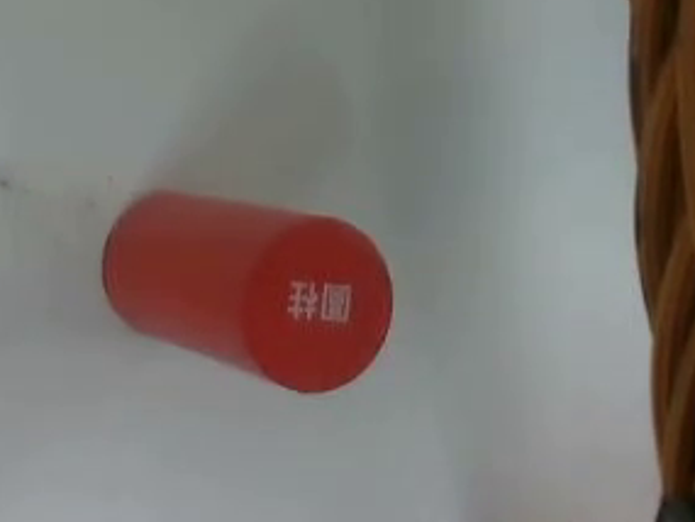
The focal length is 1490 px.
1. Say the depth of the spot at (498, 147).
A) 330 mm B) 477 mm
A
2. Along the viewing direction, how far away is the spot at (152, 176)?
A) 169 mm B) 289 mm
B
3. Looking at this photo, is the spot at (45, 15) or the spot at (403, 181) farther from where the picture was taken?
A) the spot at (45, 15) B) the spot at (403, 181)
B
